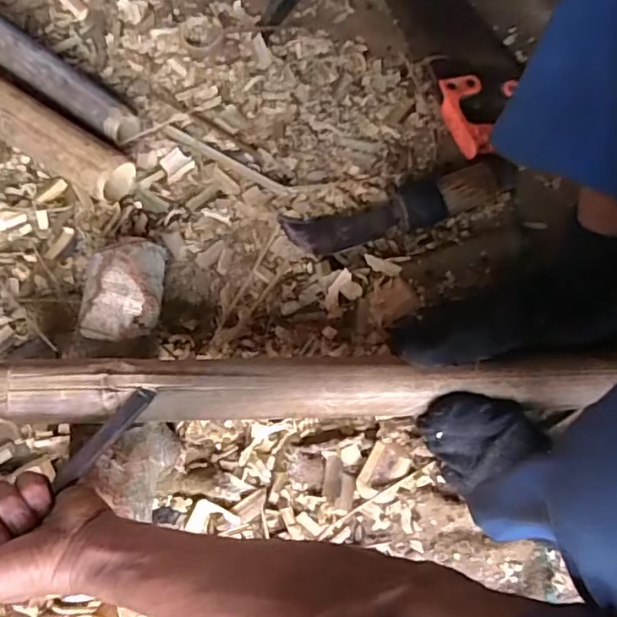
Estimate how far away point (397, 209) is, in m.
0.635
